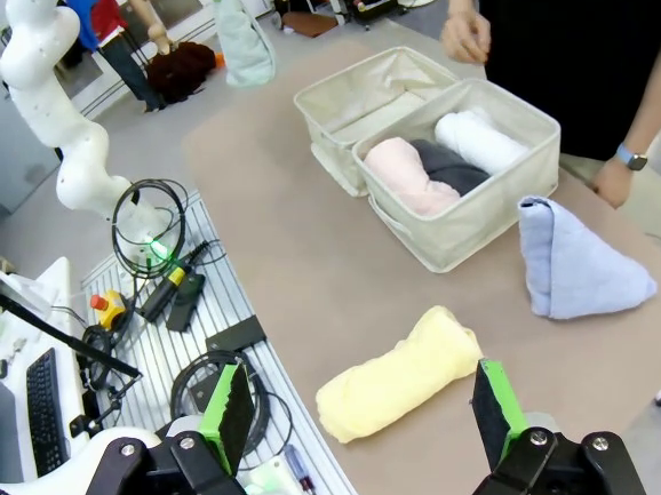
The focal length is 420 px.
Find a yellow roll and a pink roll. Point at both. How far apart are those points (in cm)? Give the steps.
Yellow roll: at (400, 368), depth ≈ 50.7 cm
Pink roll: at (400, 172), depth ≈ 63.7 cm
Offset across the image ≈ 27.0 cm
Depth offset = 63.7 − 50.7 = 13.0 cm
Distance = √(offset across the image² + depth offset²) = √(27.0² + 13.0²) = 30.0 cm
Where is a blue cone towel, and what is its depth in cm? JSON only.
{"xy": [578, 268], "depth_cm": 48.2}
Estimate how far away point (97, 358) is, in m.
0.654
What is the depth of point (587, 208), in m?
0.640
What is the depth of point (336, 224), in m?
0.757
